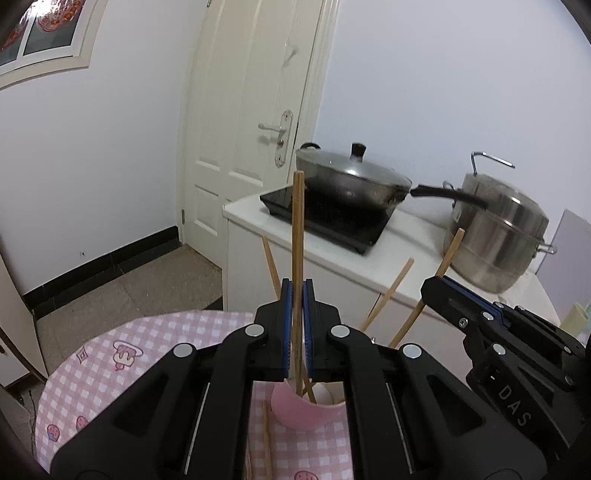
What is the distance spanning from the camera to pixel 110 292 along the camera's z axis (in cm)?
104.6

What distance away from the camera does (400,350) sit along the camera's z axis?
6.7 cm

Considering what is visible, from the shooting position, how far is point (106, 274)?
3.731ft

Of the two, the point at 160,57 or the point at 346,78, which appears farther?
the point at 160,57

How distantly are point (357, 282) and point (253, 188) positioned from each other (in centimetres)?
83.2

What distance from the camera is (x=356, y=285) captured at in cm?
41.7

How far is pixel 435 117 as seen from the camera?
59.1 centimetres

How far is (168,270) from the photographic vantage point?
4.466 ft

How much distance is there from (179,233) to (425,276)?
1672mm

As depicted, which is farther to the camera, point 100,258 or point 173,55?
point 100,258

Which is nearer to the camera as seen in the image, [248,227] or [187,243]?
[248,227]

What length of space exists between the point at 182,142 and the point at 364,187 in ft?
4.29

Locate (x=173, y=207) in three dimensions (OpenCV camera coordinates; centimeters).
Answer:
(-89.5, -22.7, 152.4)

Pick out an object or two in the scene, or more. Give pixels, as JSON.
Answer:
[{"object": "upright chopstick", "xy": [298, 237]}]

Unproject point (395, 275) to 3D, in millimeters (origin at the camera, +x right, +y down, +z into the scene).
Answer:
(193, 70, 419)

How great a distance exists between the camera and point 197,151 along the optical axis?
123.7 centimetres

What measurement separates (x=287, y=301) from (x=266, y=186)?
1.01 meters

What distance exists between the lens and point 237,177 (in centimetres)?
114.1
